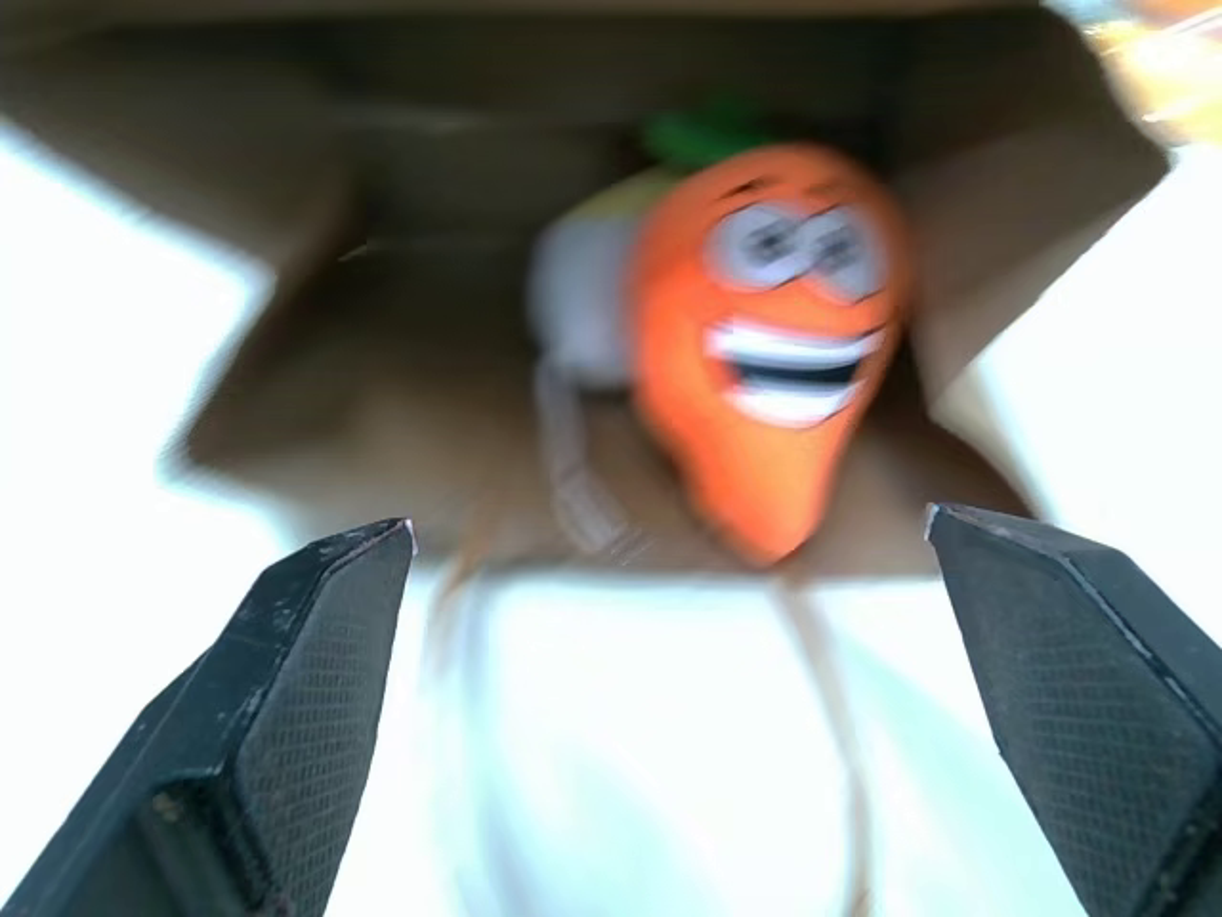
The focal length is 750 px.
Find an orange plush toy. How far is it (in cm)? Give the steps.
Location: (770, 266)
Edge pixels: (685, 479), (829, 152)
Apparent size = √((829 - 685)² + (479 - 152)²) = 357 px
Physical size ≈ 8.8 cm
Depth = focal length · physical size / apparent size = 750 · 8.8 / 357 = 18.5 cm
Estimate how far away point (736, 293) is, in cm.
17.4
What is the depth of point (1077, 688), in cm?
7.1
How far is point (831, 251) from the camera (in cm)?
17.6
